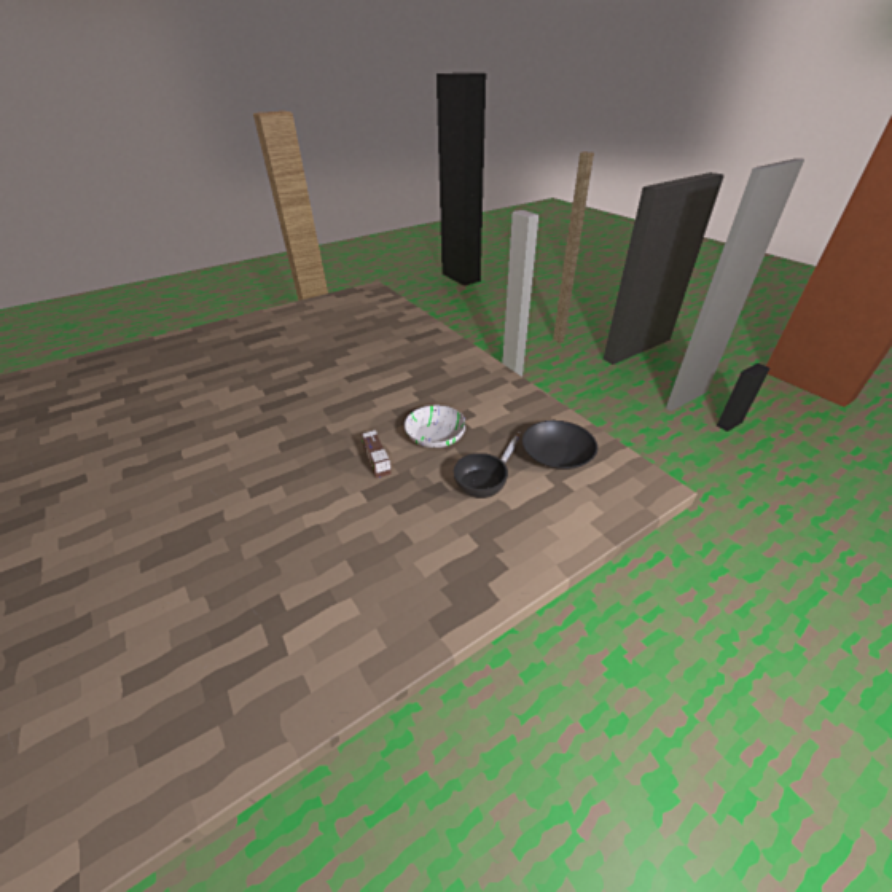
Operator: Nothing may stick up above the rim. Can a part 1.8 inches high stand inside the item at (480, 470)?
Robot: No.
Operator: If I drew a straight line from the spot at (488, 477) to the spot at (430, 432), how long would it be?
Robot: Around 6.1 inches.
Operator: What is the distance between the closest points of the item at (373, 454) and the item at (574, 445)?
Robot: Around 9.1 inches.
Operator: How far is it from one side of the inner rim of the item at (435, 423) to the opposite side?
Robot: Around 4.3 inches.
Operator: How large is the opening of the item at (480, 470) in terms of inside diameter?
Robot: Around 3.2 inches.
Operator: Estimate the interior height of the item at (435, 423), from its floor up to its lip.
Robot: Around 1.0 inches.
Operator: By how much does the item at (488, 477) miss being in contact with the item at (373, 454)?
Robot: Around 4.3 inches.
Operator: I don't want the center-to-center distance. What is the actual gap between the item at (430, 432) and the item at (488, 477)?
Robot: Around 2.0 inches.
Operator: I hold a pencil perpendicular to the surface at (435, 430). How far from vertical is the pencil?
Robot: Around 0°.
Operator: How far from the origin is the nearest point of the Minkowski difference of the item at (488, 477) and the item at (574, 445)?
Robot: Around 1.9 inches.
